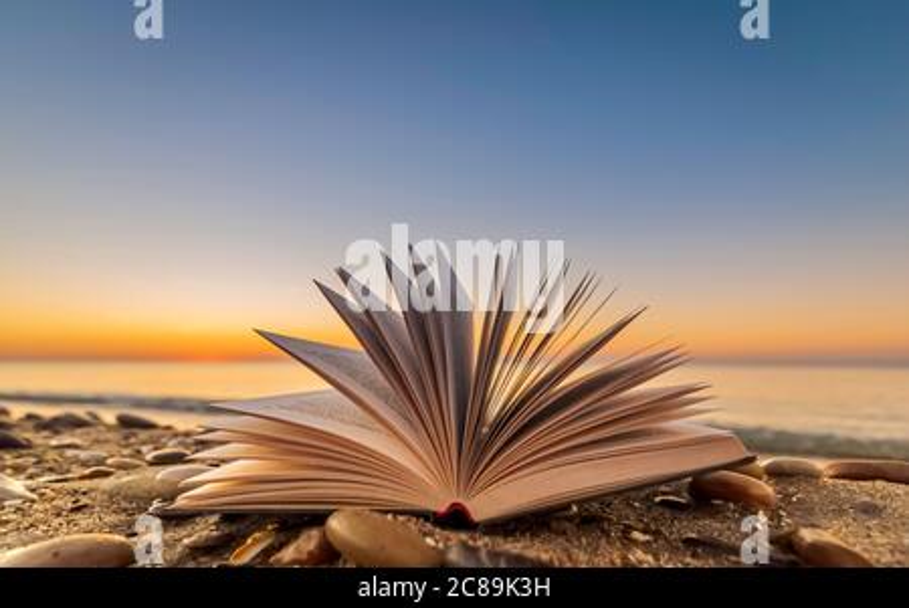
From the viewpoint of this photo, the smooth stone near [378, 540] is 358 millimeters away.
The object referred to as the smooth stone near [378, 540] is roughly 46 millimeters long.
